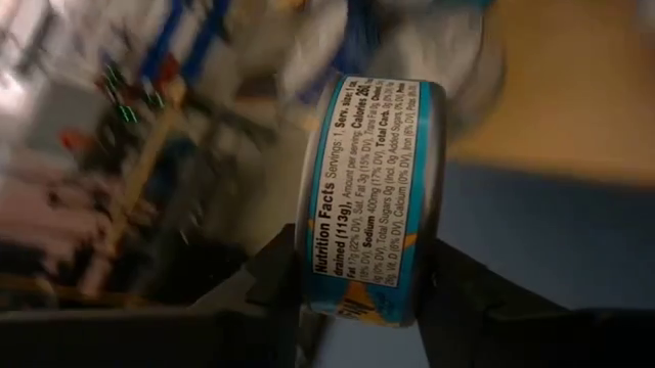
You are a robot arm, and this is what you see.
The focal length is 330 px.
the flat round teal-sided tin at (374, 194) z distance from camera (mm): 77
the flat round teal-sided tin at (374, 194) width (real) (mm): 31
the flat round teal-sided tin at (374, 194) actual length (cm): 6.5
